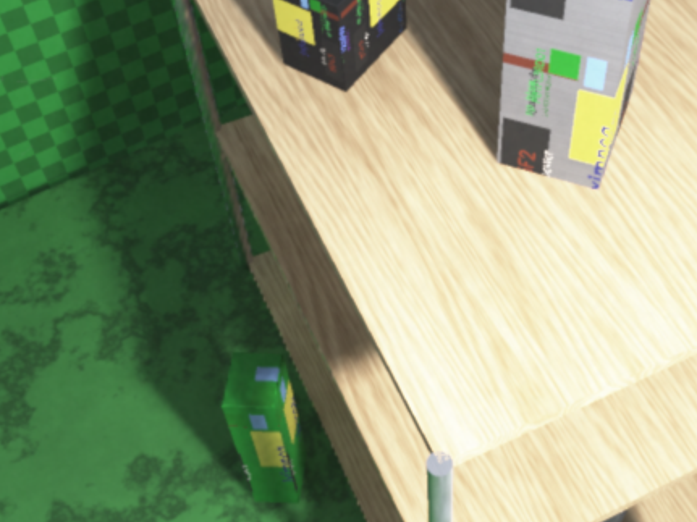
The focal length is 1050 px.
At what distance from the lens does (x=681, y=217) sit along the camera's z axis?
577 mm

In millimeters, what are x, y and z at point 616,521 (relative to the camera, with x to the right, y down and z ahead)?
(216, 210, 835)

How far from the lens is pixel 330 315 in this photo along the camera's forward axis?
78.3cm

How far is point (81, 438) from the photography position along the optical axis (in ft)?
3.175

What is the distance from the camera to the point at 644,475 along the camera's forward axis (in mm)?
689

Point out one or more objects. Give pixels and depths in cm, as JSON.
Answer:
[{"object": "box", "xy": [340, 4], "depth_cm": 59.8}]

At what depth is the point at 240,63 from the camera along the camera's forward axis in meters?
0.673

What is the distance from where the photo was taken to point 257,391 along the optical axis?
0.784 m

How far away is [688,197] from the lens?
1.918 ft

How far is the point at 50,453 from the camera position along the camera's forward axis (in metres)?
0.962

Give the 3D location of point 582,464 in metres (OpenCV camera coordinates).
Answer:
(0.157, 0.137, 0.697)
